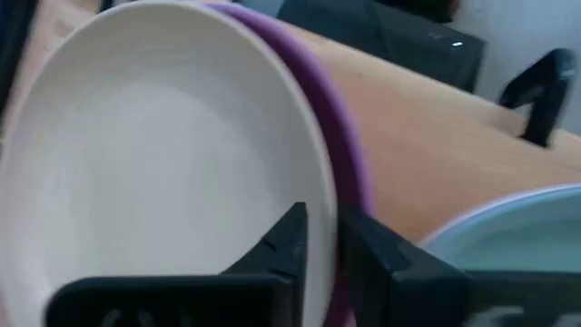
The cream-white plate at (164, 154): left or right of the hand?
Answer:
Left
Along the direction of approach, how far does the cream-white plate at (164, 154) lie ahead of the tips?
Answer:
4.9 cm
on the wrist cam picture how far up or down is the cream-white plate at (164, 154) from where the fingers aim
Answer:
Up by 0.7 cm
